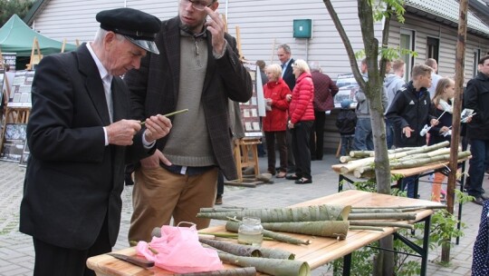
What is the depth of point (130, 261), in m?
2.158
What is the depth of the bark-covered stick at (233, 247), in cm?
229.7
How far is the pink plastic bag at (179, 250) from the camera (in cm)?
204.3
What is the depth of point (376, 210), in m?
3.229
